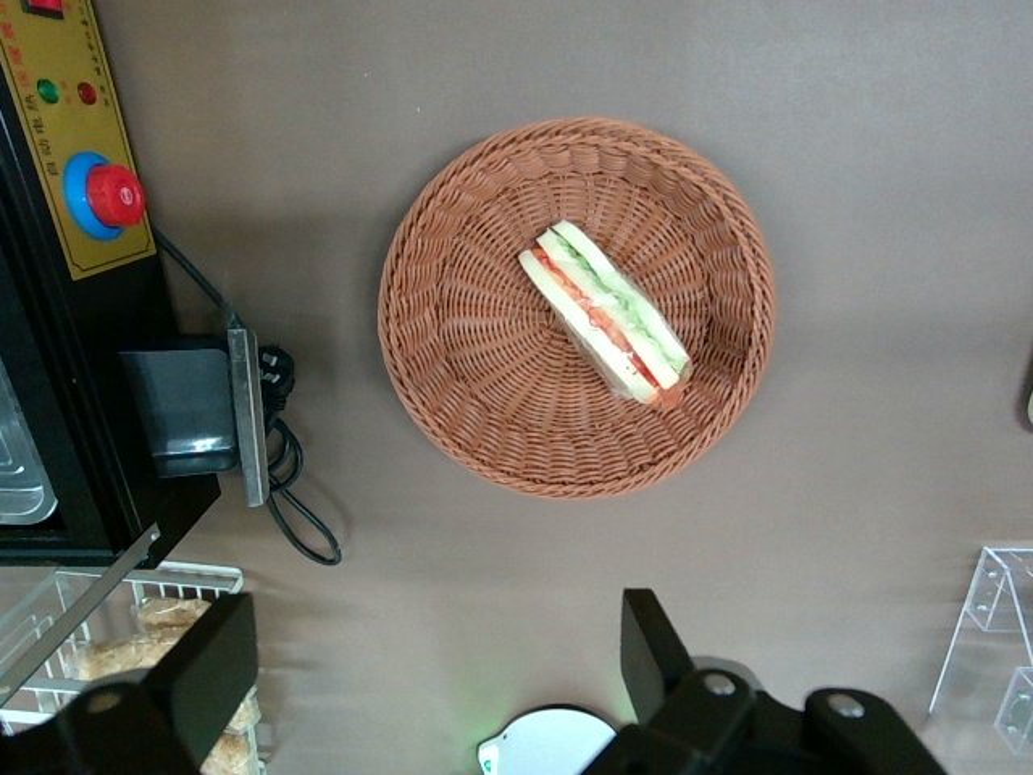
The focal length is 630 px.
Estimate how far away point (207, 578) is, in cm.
63.6
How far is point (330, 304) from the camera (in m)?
0.525
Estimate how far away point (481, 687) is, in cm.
69.6
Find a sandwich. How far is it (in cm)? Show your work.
Location: (630, 339)
Opposite edges: (578, 340), (640, 291)
Apparent span = sqrt((640 - 578)^2 + (340 - 291)^2) = 79 px
Actual span ≈ 5.3 cm
Depth = focal length * actual span / apparent span = 630 * 5.3 / 79 = 42.3 cm
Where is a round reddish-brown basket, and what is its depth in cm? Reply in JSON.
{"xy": [489, 375], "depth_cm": 52.9}
